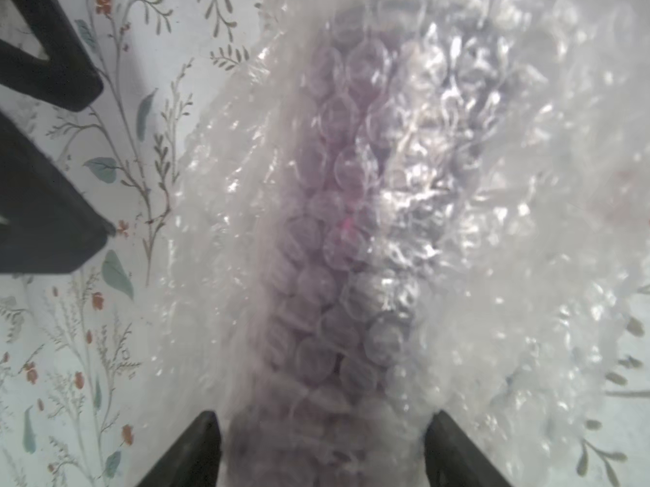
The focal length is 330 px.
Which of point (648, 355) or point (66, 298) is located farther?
point (66, 298)

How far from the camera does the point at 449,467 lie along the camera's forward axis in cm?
7.8

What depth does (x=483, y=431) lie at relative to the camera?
11.1cm

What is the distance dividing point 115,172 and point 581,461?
238 mm

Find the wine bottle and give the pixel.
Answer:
[337,256]

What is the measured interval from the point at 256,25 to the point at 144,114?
0.252 ft

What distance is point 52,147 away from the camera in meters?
0.211

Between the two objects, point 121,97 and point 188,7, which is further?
point 121,97

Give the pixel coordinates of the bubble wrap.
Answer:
(464,206)

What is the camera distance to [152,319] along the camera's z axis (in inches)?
6.98

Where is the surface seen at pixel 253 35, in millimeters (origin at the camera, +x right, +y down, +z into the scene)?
(-31, -85, 142)

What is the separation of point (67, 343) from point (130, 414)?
0.068m

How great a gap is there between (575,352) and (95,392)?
248 mm

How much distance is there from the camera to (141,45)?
172 millimetres

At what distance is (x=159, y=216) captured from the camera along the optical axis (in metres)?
0.172

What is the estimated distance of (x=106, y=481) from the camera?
201mm

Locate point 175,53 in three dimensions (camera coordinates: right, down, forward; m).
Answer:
(-0.073, -0.088, 0.162)

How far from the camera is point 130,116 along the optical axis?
7.01 inches

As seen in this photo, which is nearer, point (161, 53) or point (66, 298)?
point (161, 53)
